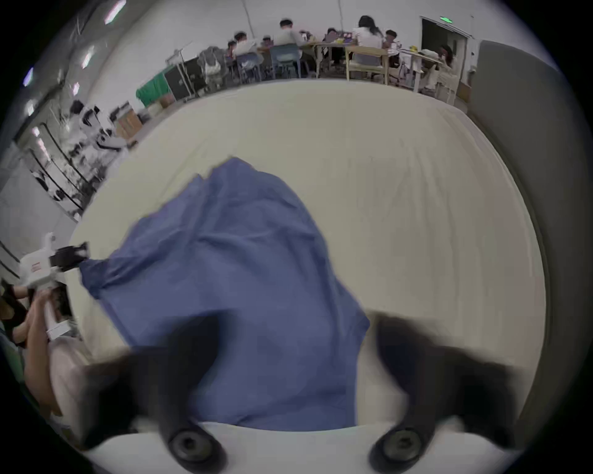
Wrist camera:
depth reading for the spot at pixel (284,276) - 21.5 cm.
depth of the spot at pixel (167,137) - 59.1 cm.
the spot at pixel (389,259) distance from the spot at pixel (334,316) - 10.5 cm.
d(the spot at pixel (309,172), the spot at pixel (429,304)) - 28.3 cm.
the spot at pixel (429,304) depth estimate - 17.4 cm.
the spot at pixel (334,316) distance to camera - 18.4 cm.
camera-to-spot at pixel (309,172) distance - 30.5 cm.
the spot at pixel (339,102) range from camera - 47.1 cm.
